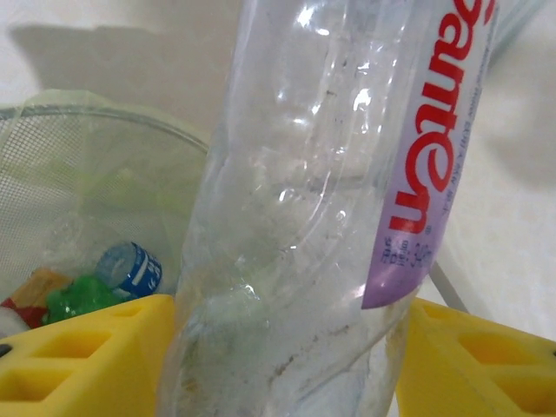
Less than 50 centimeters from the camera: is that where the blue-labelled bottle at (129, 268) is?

Yes

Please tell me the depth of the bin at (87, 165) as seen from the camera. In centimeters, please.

Approximately 30.7 centimeters

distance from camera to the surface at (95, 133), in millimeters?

Approximately 286 millimeters

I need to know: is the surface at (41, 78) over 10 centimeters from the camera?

Yes

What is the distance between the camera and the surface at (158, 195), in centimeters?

Approximately 34.0 centimeters

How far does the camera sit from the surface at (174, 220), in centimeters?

Approximately 35.9 centimeters

